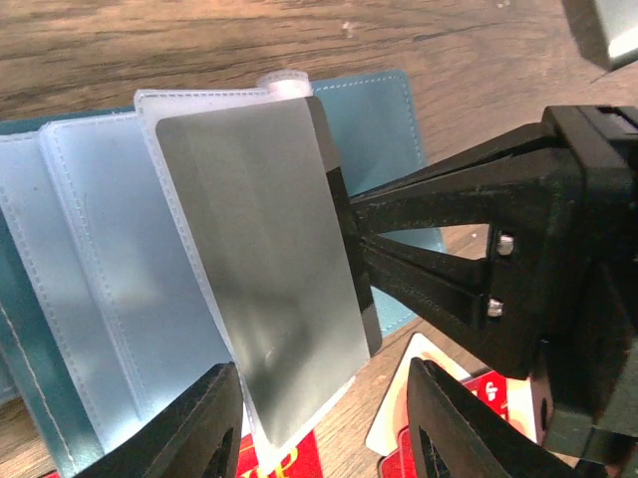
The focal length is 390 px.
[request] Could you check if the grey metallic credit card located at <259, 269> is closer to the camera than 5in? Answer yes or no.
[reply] yes
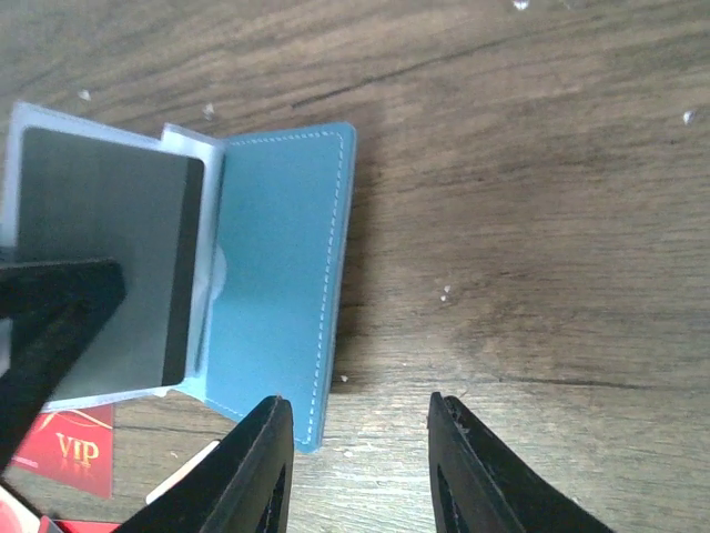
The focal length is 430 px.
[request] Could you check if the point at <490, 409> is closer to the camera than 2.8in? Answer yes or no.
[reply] no
